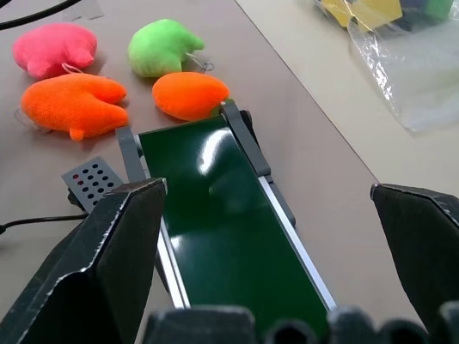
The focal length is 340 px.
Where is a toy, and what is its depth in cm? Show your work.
Location: (54, 49)
Edges: (14, 59), (96, 38)
Apparent span = sqrt((96 - 14)**2 + (59 - 38)**2) = 85 px
Physical span ~ 9.4 cm
Depth = focal length * physical span / apparent span = 340 * 9.4 / 85 = 37.6 cm
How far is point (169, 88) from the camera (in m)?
0.363
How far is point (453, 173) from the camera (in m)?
0.354
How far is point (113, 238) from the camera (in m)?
0.063
